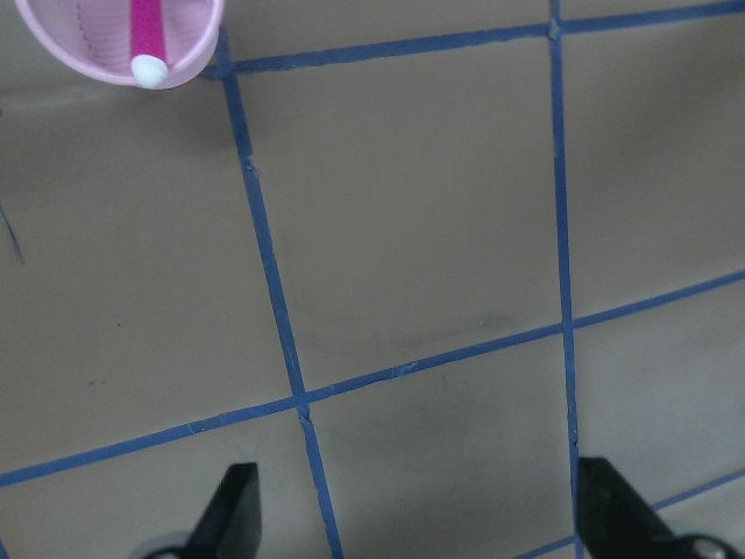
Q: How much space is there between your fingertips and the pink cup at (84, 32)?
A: 322 millimetres away.
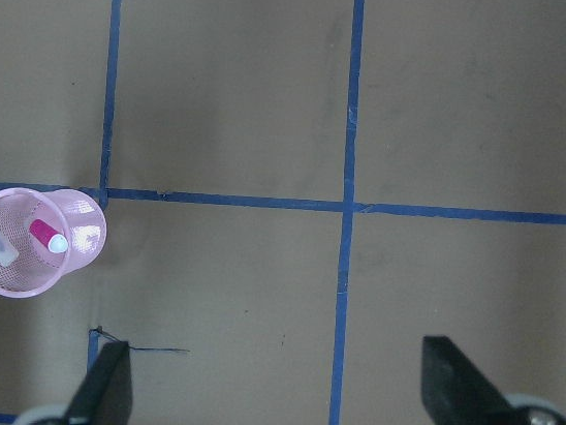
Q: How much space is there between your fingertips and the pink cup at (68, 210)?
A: 304 millimetres away.
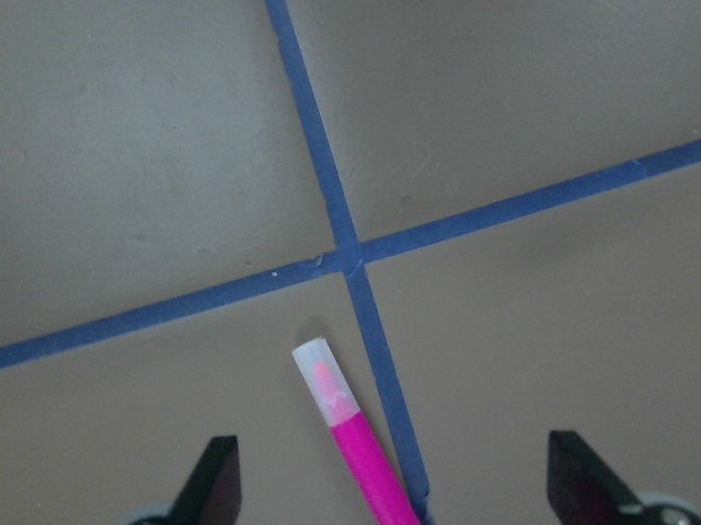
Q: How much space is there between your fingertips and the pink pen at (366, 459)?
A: 51 millimetres away.
